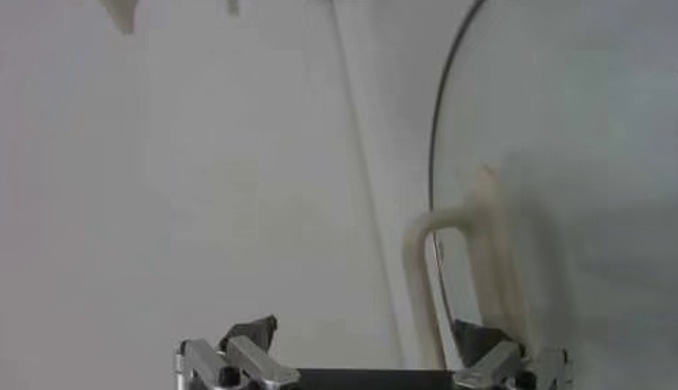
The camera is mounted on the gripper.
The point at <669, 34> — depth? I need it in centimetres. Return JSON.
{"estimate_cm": 14.6}
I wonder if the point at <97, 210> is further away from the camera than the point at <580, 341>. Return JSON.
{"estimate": true}
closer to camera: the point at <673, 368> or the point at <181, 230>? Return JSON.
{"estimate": "point at <673, 368>"}
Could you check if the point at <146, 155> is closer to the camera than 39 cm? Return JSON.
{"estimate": false}
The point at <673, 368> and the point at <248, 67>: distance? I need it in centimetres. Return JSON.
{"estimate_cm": 50.5}
